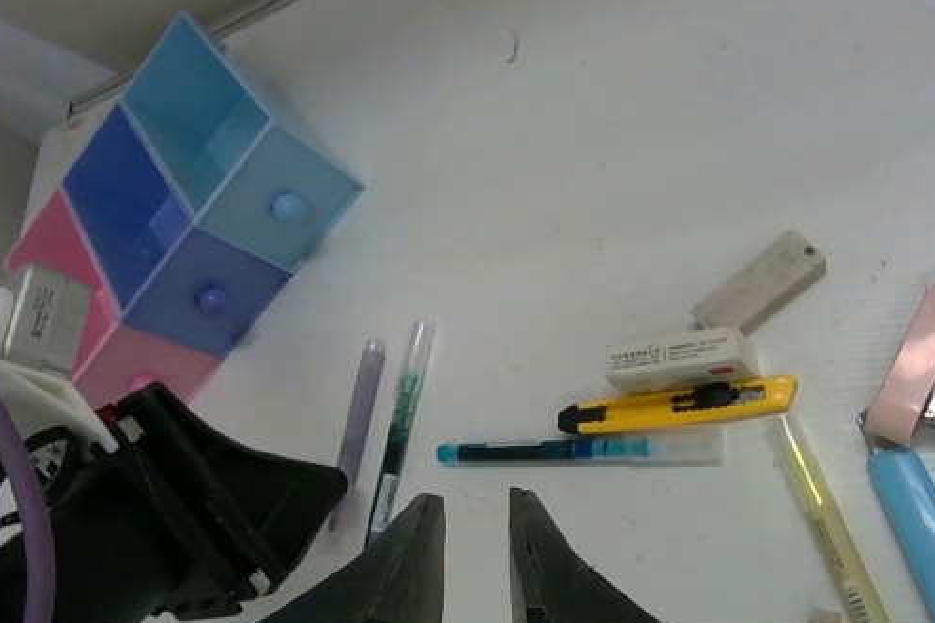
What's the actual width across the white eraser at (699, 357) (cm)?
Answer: I'd estimate 2.2 cm.
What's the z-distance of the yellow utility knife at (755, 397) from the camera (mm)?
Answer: That's 302 mm.
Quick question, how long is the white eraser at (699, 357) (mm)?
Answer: Roughly 58 mm.
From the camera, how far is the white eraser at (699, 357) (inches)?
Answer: I'd estimate 11.6 in.
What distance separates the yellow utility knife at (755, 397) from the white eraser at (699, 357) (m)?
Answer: The distance is about 0.030 m.
